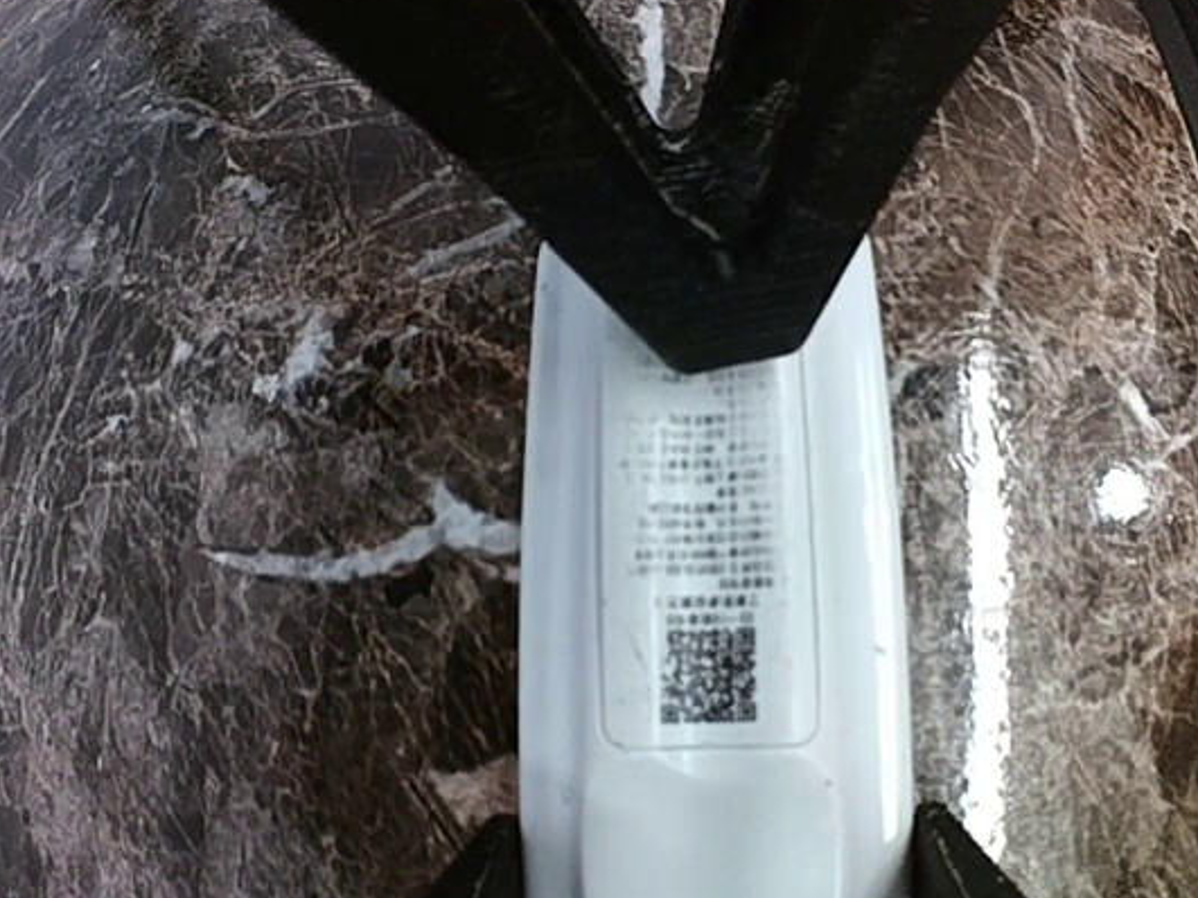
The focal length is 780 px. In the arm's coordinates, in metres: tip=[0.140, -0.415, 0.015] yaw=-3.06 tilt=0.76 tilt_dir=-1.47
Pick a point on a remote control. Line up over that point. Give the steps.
Remote control: at (718, 639)
Going straight down, the gripper lands at: (718, 848)
Gap right in the picture ≈ 0.001 m
Gap up in the picture ≈ 0.027 m
Picture right, in the arm's axes = (cos(yaw), sin(yaw)) = (cos(-3.06), sin(-3.06)) = (-0.997, -0.082)
Picture up, in the arm's axes = (-sin(yaw), cos(yaw)) = (0.082, -0.997)
Move = gap right × picture right + gap up × picture up = 0.001 × (-0.997, -0.082) + 0.027 × (0.082, -0.997) = (0.001, -0.027) m
New position = tip + move = (0.140, -0.415) + (0.001, -0.027) = (0.141, -0.442) m
Length of the move = √(0.001² + (-0.027)²) = 0.027 m
Lined up before the move (within 0.02 m)? 0.027 ≥ 0.02, so no
